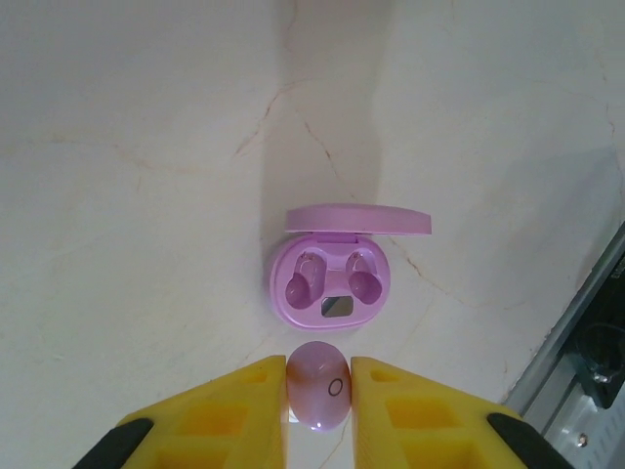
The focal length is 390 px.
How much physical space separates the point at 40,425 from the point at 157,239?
0.236 feet

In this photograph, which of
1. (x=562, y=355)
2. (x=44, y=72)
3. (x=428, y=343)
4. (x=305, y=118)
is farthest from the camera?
(x=562, y=355)

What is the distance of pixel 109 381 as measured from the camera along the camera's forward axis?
0.137 meters

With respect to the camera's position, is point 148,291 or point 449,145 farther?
point 449,145

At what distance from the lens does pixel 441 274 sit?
0.217m

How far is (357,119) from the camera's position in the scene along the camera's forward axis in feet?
0.620

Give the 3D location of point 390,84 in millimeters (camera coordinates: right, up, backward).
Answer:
(40, 78, -199)

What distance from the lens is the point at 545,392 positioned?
0.267 meters

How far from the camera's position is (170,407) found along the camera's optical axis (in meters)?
0.068

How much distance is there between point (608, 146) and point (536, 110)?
102mm

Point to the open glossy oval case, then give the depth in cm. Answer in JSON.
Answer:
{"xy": [330, 283], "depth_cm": 16.1}

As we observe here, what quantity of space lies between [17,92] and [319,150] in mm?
114

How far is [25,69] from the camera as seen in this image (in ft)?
0.409

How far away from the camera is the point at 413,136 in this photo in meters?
0.207

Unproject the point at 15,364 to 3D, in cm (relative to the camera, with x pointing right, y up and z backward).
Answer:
(-9.7, -4.3, -12.4)

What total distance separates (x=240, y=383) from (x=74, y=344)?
0.087 m

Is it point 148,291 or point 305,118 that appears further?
point 305,118

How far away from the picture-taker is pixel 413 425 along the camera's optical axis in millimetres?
72
